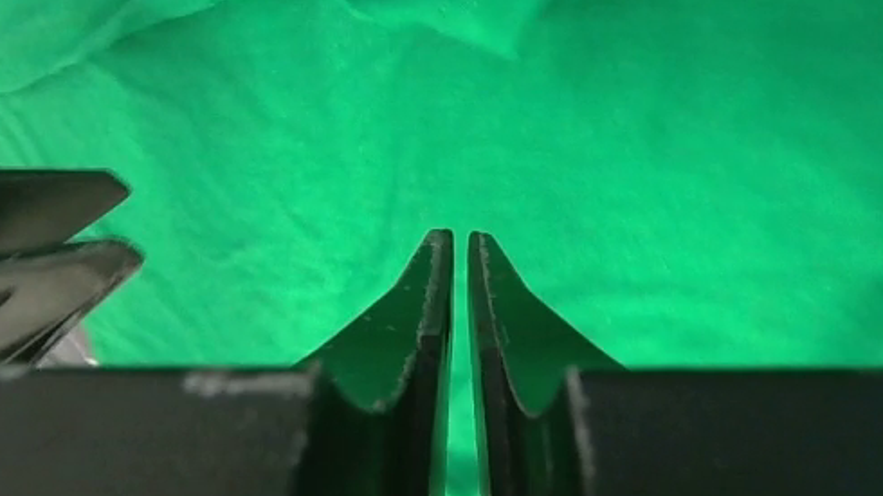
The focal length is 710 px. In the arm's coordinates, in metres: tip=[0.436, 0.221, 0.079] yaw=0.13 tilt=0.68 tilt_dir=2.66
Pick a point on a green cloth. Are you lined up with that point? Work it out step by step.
Green cloth: at (658, 2)
Spot straight below the gripper: (586, 132)
Error right in the image ≈ 0.016 m
Error up in the image ≈ 0.040 m
Image right, in the arm's axes = (cos(yaw), sin(yaw)) = (cos(0.13), sin(0.13)) = (0.992, 0.130)
Image up, in the arm's axes = (-sin(yaw), cos(yaw)) = (-0.130, 0.992)
Move = error right · image right + error up · image up = 0.016 · (0.992, 0.130) + 0.040 · (-0.130, 0.992) = (0.011, 0.042) m
New position = tip + move = (0.436, 0.221) + (0.011, 0.042) = (0.447, 0.263) m
Distance to move = √(0.011² + 0.042²) = 0.043 m
Lined up (within 0.02 m)? 0.043 ≥ 0.02, so no
